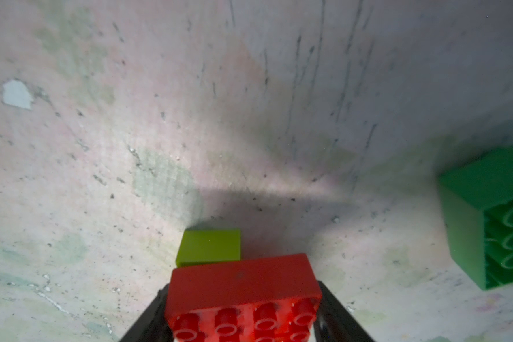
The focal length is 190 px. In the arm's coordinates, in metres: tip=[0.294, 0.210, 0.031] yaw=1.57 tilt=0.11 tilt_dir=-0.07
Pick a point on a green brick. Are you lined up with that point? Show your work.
Green brick: at (208, 245)
Spot straight below the gripper: (240, 289)
Gap right in the picture ≈ -0.017 m
Gap up in the picture ≈ 0.014 m
Picture right, in the arm's axes = (cos(yaw), sin(yaw)) = (cos(1.57), sin(1.57)) = (0.001, 1.000)
Picture up, in the arm's axes = (-sin(yaw), cos(yaw)) = (-1.000, 0.001)
Move = gap right · picture right + gap up · picture up = -0.017 · (0.001, 1.000) + 0.014 · (-1.000, 0.001) = (-0.014, -0.017) m
Goal = tip + move = (0.294, 0.210) + (-0.014, -0.017) = (0.280, 0.193) m
Distance to move = √((-0.014)² + (-0.017)²) = 0.022 m
Lined up (within 0.02 m)? 0.022 ≥ 0.02, so no
